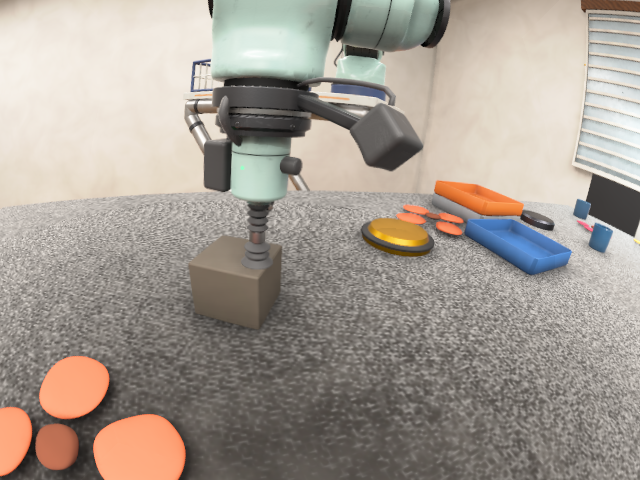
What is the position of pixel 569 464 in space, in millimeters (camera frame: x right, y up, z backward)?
(167, -150, -108)

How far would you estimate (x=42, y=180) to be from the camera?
207.0 cm

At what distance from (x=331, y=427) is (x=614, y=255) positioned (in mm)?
865

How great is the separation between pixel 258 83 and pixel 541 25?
311.8cm

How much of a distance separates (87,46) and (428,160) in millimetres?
3970

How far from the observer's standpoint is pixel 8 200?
76.34 inches

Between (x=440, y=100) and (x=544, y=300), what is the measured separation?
3492 millimetres

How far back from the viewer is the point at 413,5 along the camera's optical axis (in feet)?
0.430

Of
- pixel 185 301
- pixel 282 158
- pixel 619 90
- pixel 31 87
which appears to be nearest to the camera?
pixel 282 158

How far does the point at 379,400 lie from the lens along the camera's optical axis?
17.6cm

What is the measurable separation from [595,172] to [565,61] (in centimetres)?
98.3

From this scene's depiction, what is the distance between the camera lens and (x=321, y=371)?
0.197 metres

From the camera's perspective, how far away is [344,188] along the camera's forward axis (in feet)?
11.032

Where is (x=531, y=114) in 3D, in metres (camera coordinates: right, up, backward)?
(1.882, 1.117, -2.036)

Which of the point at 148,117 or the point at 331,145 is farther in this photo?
the point at 331,145

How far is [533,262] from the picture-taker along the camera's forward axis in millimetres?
359

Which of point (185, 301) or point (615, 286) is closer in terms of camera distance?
point (185, 301)

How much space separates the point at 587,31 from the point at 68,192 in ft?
16.026

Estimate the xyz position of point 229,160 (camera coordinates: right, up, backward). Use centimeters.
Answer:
(-6.2, 5.5, -19.4)

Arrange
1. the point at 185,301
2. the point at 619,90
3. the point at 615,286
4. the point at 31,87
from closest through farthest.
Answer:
the point at 185,301 → the point at 615,286 → the point at 619,90 → the point at 31,87

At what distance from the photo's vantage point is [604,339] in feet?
0.744

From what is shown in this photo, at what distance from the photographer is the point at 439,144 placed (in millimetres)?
3234

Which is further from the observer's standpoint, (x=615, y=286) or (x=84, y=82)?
(x=84, y=82)
